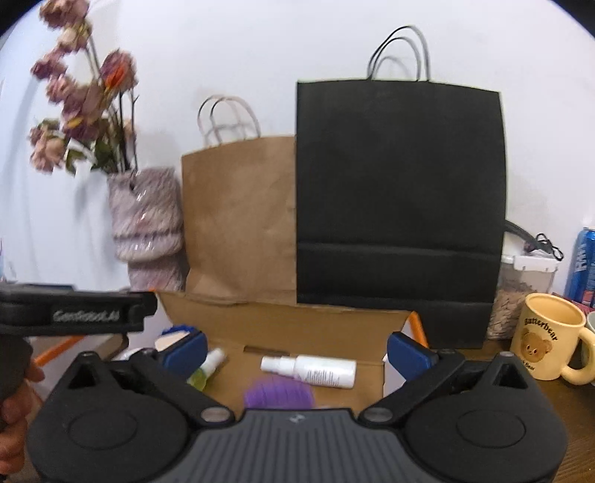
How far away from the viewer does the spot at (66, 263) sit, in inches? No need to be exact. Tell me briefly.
Around 26 in.
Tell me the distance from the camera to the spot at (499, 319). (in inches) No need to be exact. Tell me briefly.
Close to 12 in.
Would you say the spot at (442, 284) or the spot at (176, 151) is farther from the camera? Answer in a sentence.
I think the spot at (176, 151).
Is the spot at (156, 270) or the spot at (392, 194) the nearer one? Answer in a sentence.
It looks like the spot at (392, 194) is nearer.
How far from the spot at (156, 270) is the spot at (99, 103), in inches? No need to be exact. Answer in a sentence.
I get 11 in.
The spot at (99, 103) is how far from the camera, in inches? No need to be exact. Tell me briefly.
About 10 in.
